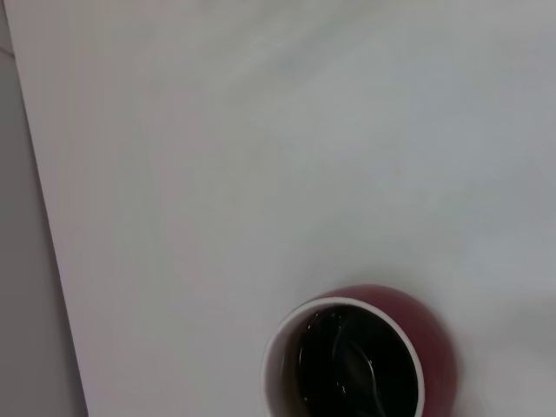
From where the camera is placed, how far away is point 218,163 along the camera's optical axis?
36.8cm

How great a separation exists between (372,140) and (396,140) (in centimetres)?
1.5

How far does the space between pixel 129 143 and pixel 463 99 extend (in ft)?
0.81

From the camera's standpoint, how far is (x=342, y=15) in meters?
0.34

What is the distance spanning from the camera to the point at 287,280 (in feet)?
1.09

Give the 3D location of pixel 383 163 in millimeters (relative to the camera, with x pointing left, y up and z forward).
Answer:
(-65, 28, 310)

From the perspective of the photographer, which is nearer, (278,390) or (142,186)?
(278,390)

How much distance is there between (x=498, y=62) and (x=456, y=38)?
1.07 inches

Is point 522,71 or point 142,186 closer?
point 522,71

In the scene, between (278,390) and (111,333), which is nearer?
(278,390)

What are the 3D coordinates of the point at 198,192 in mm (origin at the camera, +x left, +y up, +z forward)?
(52, 13, 374)

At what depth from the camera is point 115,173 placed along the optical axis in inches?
16.27

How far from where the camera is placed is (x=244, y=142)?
14.14 inches

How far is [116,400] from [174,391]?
0.05 meters

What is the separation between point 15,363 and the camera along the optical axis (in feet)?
1.22

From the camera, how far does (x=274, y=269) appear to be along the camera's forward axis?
13.33 inches

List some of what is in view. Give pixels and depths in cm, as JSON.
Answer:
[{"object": "cup", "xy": [439, 347], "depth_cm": 28.1}]

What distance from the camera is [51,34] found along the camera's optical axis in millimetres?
465
